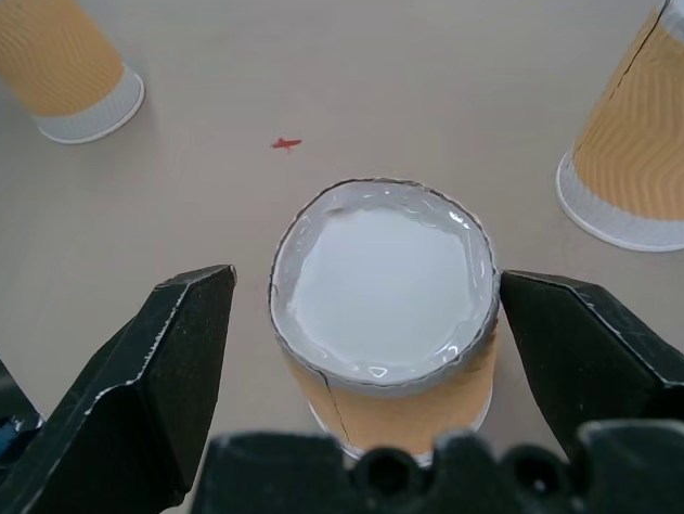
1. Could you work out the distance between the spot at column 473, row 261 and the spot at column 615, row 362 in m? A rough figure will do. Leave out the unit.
0.04
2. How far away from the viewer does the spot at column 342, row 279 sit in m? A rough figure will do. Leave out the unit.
0.10
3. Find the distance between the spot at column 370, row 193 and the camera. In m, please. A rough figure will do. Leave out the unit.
0.10
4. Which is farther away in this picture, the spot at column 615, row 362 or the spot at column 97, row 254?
spot at column 97, row 254
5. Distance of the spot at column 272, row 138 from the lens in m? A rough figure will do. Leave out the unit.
0.24
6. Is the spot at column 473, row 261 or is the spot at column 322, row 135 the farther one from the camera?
spot at column 322, row 135
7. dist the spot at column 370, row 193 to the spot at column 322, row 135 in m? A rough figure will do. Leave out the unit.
0.14
